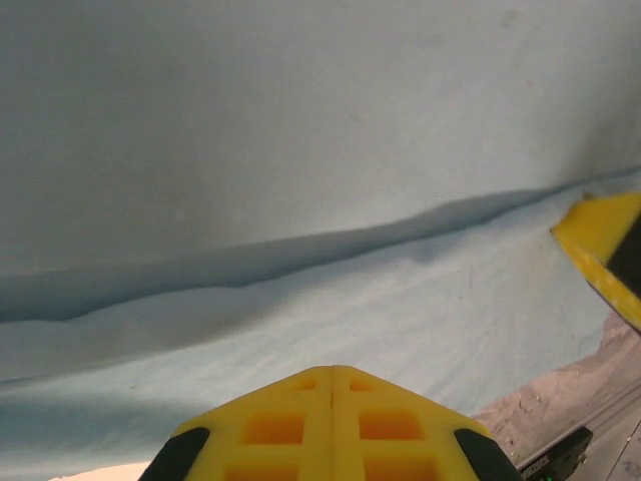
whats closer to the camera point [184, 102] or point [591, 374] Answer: point [184, 102]
